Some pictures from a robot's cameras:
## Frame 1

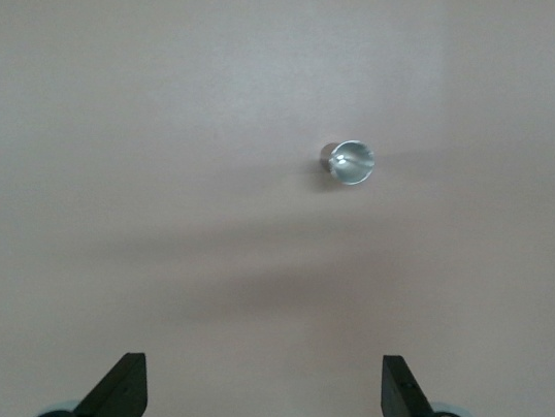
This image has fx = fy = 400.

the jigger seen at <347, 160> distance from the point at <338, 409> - 0.403 metres
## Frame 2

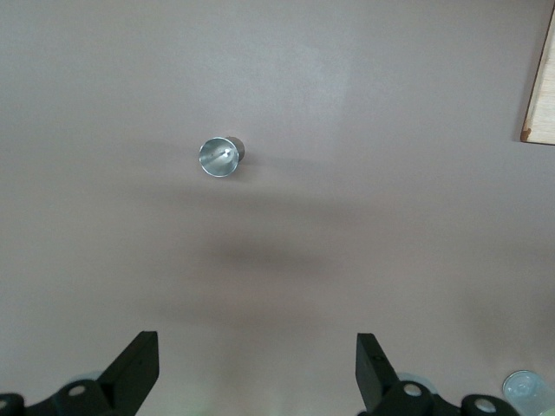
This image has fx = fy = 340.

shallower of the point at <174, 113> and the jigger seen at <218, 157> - the jigger seen at <218, 157>
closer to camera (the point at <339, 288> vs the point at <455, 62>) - the point at <455, 62>
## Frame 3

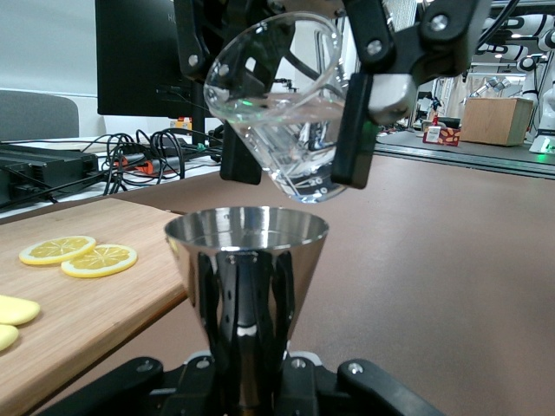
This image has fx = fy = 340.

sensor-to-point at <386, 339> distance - 0.250 metres
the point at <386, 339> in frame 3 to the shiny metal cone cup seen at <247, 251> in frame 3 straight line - 0.206 metres
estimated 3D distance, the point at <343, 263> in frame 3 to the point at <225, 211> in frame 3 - 0.264 metres
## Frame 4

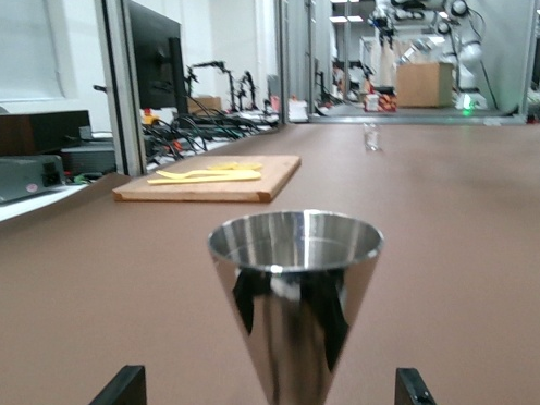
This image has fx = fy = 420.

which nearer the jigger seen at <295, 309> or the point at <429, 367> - the jigger seen at <295, 309>
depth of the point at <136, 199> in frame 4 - 0.633 metres
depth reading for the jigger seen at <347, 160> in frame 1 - 0.444 metres
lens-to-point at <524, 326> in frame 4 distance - 0.265 metres
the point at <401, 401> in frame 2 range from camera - 0.098 metres
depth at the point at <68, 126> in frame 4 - 0.862 metres
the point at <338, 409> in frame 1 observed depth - 0.613 metres
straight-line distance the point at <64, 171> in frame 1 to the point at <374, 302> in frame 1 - 0.469 metres
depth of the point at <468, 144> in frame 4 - 1.131 metres
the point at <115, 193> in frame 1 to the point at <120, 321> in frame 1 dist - 0.185 metres
